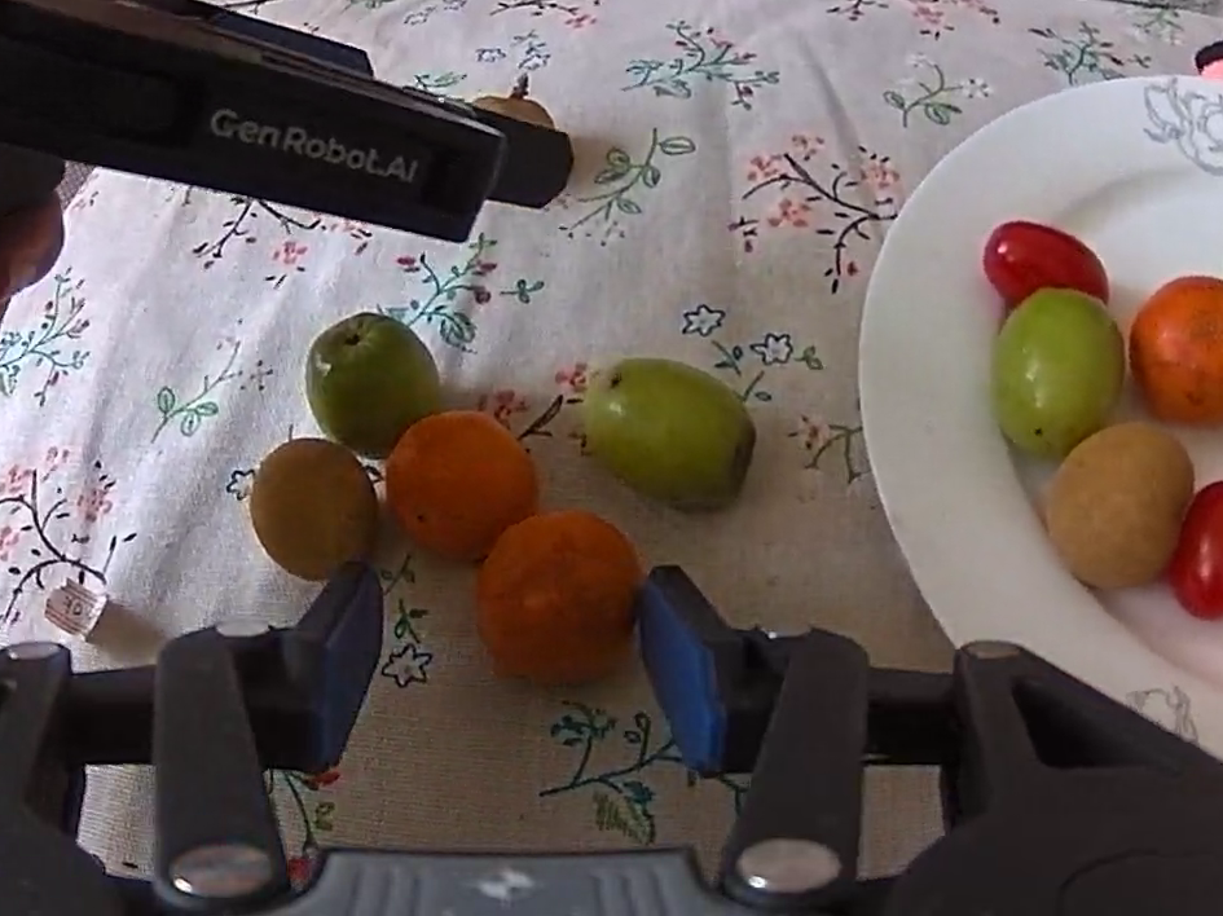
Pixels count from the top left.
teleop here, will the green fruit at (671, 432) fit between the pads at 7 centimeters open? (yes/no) yes
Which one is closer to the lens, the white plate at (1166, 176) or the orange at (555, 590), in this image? Between the white plate at (1166, 176) and the orange at (555, 590), the one closer to the camera is the orange.
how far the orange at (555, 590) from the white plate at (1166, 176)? distance from the orange at (555, 590) to the white plate at (1166, 176) is roughly 18.7 centimeters
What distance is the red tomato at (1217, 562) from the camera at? The depth at the red tomato at (1217, 562) is 13.2 centimeters.
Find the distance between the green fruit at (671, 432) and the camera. The camera sees the green fruit at (671, 432) at a depth of 17.9 centimeters.
